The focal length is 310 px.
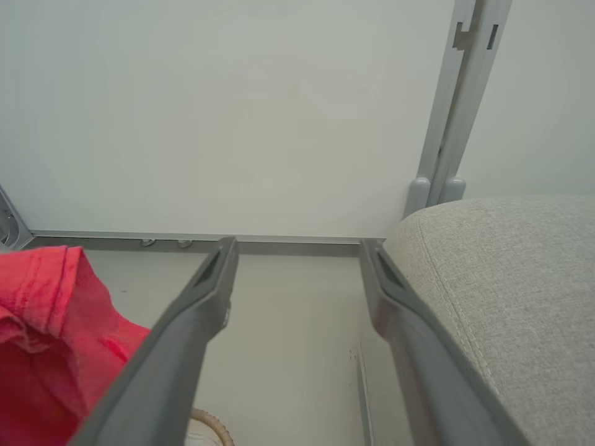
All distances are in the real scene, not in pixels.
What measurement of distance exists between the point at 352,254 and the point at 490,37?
1.719 feet

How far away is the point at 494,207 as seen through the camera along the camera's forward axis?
338 mm

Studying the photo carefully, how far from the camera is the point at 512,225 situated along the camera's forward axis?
301mm

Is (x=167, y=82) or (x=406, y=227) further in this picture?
(x=167, y=82)

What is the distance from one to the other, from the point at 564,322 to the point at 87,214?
36.19 inches

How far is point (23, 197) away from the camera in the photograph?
2.466ft

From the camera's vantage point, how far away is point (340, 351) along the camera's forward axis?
591 mm

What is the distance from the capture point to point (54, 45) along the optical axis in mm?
546

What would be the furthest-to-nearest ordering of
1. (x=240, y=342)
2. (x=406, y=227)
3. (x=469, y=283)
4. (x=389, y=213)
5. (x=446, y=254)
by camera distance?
(x=389, y=213)
(x=240, y=342)
(x=406, y=227)
(x=446, y=254)
(x=469, y=283)

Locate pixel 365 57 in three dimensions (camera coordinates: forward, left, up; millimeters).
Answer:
(536, -113, 277)

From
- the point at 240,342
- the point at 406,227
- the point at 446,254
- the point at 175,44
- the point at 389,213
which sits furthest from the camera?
the point at 389,213

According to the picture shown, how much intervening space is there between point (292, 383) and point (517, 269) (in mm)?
429

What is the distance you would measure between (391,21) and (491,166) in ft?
1.11

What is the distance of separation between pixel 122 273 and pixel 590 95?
42.09 inches

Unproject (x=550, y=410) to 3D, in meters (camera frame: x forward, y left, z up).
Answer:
(0.168, -0.148, -0.109)

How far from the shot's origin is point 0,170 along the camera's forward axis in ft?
2.33

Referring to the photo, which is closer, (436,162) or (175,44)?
(175,44)

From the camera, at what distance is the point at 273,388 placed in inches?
20.91

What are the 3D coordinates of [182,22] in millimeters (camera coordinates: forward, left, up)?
(520, 191, 333)

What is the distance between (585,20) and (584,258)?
0.47m

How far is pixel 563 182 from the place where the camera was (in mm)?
636

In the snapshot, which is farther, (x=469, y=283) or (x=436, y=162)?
(x=436, y=162)

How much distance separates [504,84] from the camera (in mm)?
545
